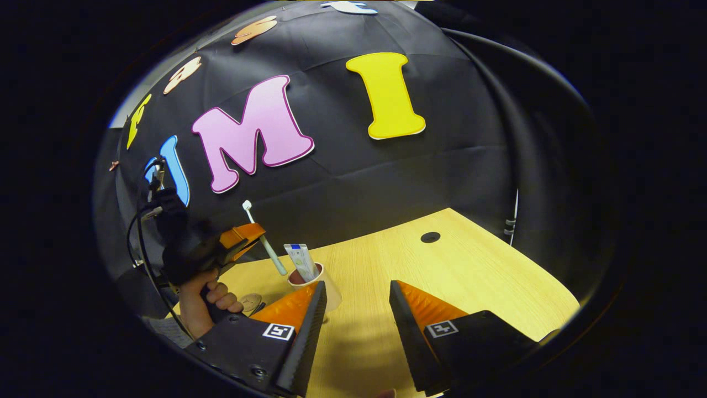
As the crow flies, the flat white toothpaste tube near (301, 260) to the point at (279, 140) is 0.362 meters.
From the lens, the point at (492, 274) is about 0.224 meters away.
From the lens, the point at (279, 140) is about 0.431 meters away.
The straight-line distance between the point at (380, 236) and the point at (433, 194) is 0.226 meters.
